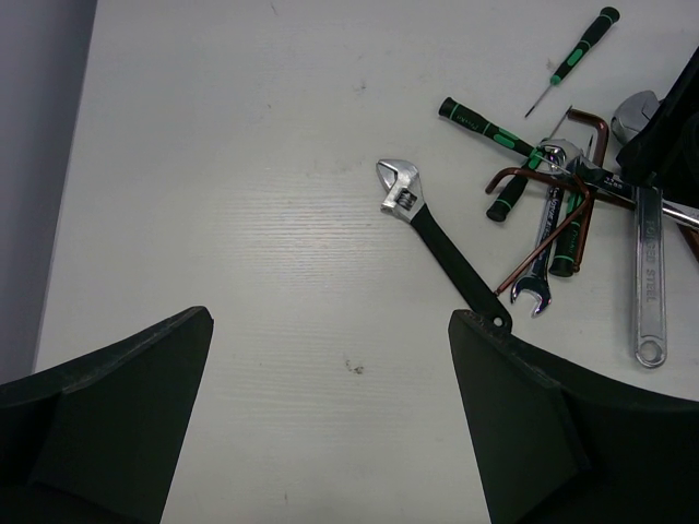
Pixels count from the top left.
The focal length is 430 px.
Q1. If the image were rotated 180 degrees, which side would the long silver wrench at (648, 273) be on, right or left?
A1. left

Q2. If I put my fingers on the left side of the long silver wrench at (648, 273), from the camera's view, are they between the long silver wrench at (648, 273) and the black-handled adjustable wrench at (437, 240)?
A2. yes

